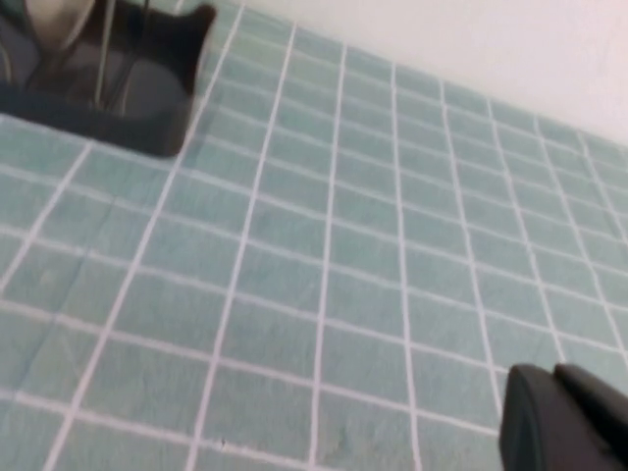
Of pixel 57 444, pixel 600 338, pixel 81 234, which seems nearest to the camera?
pixel 57 444

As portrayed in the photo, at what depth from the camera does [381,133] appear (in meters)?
0.46

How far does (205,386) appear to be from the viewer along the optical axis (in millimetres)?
256

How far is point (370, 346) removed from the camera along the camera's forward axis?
0.30m

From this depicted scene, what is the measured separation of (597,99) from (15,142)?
19.91 inches

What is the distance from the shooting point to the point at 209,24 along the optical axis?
423mm

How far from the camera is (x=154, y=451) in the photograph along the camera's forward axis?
0.23 m

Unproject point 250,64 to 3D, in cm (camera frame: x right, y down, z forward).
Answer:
(-4.8, -14.3, 46.4)

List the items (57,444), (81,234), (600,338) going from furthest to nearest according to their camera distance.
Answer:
(600,338) → (81,234) → (57,444)

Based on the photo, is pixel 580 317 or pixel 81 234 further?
pixel 580 317

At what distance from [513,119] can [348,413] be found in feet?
1.26

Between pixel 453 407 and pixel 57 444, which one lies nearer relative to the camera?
pixel 57 444

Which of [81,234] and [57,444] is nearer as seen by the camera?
[57,444]

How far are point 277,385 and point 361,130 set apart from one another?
24.2cm

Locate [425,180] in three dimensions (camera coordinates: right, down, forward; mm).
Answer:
(82, -50, 431)

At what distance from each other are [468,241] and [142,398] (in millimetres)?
238

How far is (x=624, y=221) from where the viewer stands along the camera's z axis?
1.594ft

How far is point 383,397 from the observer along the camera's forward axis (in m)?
0.28

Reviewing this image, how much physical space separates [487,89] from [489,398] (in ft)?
1.18

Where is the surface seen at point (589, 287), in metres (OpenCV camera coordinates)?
(0.187, 0.026, 0.405)

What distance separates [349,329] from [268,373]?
5.5cm

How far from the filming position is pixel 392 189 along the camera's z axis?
1.335 feet

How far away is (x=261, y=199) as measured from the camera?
1.157 feet
